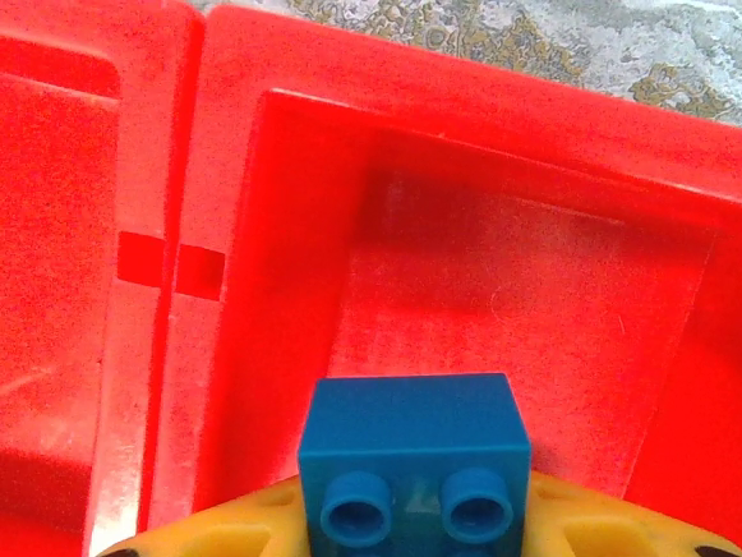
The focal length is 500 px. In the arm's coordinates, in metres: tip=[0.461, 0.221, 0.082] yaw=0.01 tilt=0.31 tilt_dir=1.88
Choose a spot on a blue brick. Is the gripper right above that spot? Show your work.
Blue brick: pixel (415, 463)
Spot straight below the gripper: (416, 495)
Error right in the picture ≈ 0.002 m
Error up in the picture ≈ 0.017 m
Picture right, in the arm's axes = (cos(yaw), sin(yaw)) = (cos(0.01), sin(0.01)) = (1.000, 0.010)
Picture up, in the arm's axes = (-sin(yaw), cos(yaw)) = (-0.010, 1.000)
Move = error right · picture right + error up · picture up = 0.002 · (1.000, 0.010) + 0.017 · (-0.010, 1.000) = (0.002, 0.017) m
Target = tip + move = (0.461, 0.221) + (0.002, 0.017) = (0.463, 0.238) m
Distance to move = √(0.002² + 0.017²) = 0.017 m
Lined up (within 0.02 m)? 0.017 < 0.02, so yes
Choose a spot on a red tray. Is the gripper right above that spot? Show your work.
Red tray: pixel (401, 210)
Spot straight below the gripper: (416, 495)
Error right in the picture ≈ -0.007 m
Error up in the picture ≈ 0.055 m
Picture right, in the arm's axes = (cos(yaw), sin(yaw)) = (cos(0.01), sin(0.01)) = (1.000, 0.010)
Picture up, in the arm's axes = (-sin(yaw), cos(yaw)) = (-0.010, 1.000)
Move = error right · picture right + error up · picture up = -0.007 · (1.000, 0.010) + 0.055 · (-0.010, 1.000) = (-0.008, 0.055) m
Target = tip + move = (0.461, 0.221) + (-0.008, 0.055) = (0.453, 0.276) m
Distance to move = √((-0.008)² + 0.055²) = 0.056 m
Lined up (within 0.02 m)? 0.056 ≥ 0.02, so no
